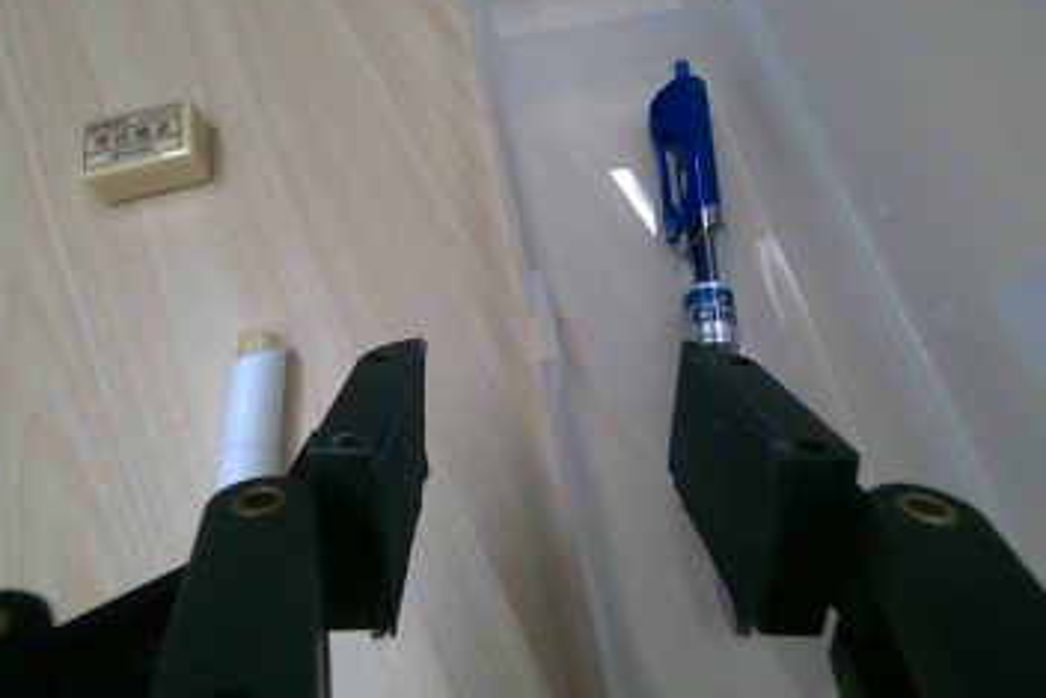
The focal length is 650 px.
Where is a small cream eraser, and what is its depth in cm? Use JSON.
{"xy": [147, 147], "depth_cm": 17.8}
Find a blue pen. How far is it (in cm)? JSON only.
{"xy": [681, 138], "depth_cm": 17.0}
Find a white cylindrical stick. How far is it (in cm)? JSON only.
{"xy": [257, 375], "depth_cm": 14.9}
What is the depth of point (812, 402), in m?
0.149
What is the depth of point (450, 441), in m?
0.151
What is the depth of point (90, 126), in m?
0.183
